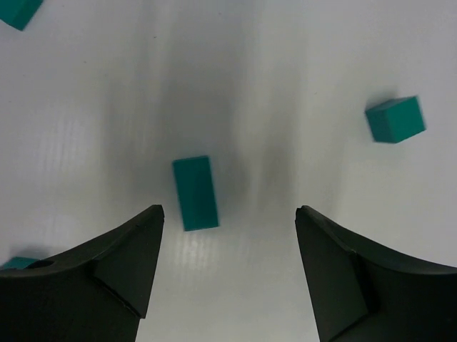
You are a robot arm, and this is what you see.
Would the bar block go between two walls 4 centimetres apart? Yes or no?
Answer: yes
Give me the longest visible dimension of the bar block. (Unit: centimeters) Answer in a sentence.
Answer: The overall length of the bar block works out to 4.9 centimetres.
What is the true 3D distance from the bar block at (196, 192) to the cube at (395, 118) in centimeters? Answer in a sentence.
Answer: distance from the bar block to the cube is roughly 14.2 centimetres
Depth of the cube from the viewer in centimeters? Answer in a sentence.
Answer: Seen from the camera, the cube lies at a depth of 18.5 centimetres.
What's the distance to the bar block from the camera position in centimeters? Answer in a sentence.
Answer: Relative to the camera, the bar block sits at a depth of 18.9 centimetres.
